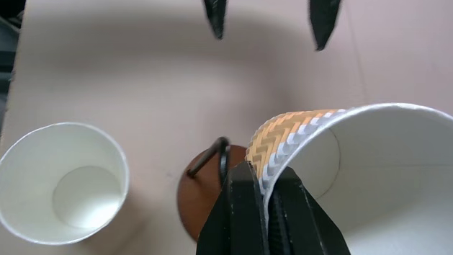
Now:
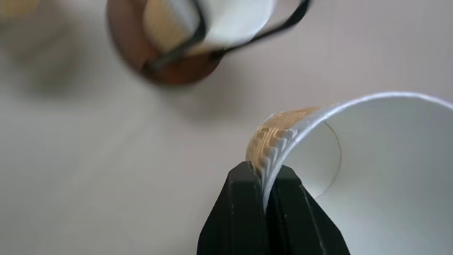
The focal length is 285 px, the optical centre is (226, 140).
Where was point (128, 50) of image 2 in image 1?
[194, 224]
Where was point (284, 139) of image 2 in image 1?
moved
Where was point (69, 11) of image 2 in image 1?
[145, 201]
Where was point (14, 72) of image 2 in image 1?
out of view
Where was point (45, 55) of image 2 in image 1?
[128, 243]
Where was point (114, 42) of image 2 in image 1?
[182, 219]
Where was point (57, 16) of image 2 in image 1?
[137, 207]
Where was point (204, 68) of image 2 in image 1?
hidden
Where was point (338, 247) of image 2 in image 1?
on the gripper
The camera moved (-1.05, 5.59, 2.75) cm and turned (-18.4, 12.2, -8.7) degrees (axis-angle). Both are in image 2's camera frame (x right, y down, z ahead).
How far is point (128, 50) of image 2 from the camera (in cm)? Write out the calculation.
In image 1: (194, 224)
Lens distortion: small
Without the rotation = (194, 224) rotated by (18.4, -12.2, 8.7) degrees = (127, 121)
Disparity in y = 121 - 50 = 71 px
Pixels from centre = 121 - 140 = -19 px
Depth = (focal length × move down - pixels from centre × move ahead) / disparity = (285 × 5.59 - (-19) × 2.75) / 71 = (1593.15 - (-52.25)) / 71 = 1645.4 / 71 = 23.2 cm
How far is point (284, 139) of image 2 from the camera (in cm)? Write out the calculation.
In image 1: it moved, so can't triangulate
Depth by eye ≈ 7.3 cm
